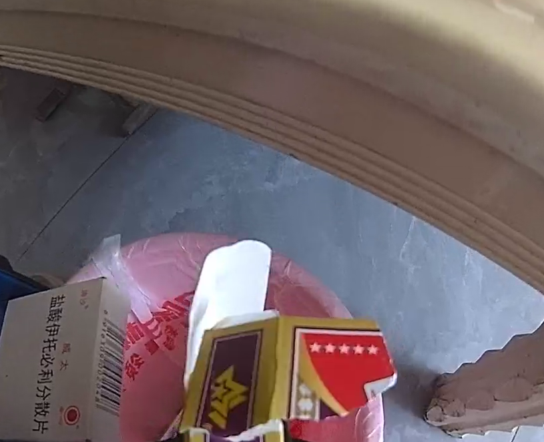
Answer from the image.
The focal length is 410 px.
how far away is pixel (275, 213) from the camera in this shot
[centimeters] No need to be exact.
63
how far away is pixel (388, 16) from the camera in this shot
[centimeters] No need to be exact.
12
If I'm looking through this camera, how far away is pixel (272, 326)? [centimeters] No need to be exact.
7
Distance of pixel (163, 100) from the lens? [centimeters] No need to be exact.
24
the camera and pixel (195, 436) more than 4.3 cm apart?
Yes
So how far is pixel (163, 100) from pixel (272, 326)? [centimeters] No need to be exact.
21
